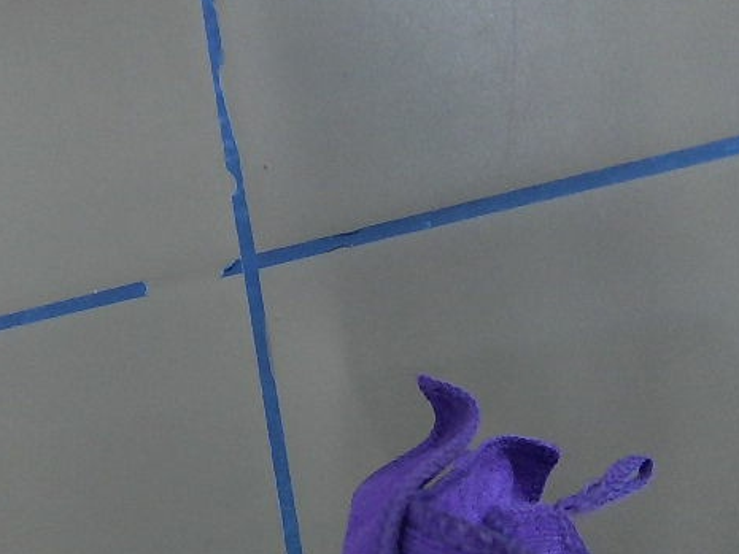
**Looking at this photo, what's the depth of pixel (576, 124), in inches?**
16.7in

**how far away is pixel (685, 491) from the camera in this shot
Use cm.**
38.6cm

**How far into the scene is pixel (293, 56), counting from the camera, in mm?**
468mm

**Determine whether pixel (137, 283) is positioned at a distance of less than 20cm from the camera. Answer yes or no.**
no

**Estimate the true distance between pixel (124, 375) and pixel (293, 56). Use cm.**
23.0cm

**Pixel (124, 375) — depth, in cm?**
46.3cm

